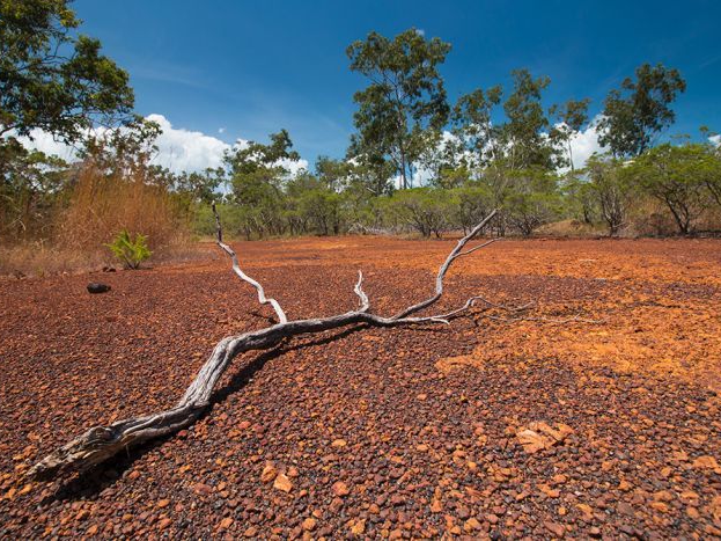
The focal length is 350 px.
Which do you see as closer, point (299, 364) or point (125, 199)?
point (299, 364)

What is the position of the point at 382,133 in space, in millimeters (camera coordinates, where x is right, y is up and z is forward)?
(1336, 8504, 21933)

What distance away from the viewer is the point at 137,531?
2.82 ft

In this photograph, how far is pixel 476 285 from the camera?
135 inches

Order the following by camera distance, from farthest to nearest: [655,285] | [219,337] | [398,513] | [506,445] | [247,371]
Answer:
1. [655,285]
2. [219,337]
3. [247,371]
4. [506,445]
5. [398,513]

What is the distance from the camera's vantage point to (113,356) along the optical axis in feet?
5.99

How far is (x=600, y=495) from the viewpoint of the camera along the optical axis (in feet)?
3.02

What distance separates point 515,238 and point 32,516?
13.0 m

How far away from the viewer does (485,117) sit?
20.1 m

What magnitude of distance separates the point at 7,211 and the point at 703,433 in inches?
279

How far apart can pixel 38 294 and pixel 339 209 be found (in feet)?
57.5

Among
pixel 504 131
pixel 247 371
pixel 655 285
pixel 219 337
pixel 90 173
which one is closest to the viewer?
pixel 247 371

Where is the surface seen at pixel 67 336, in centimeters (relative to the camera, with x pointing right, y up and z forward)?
(-177, -40, 209)

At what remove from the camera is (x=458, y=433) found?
1.19 m

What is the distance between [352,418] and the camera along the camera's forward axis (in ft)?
4.24

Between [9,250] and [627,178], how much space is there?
13214 millimetres

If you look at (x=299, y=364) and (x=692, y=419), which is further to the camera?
(x=299, y=364)

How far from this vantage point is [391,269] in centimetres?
481

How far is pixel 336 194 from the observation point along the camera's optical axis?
19.8 m

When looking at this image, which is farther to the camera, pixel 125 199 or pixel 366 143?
pixel 366 143

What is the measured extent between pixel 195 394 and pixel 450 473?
952 millimetres

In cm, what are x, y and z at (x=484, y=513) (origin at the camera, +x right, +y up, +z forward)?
(31, -61, 89)

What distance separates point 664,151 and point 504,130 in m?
11.8
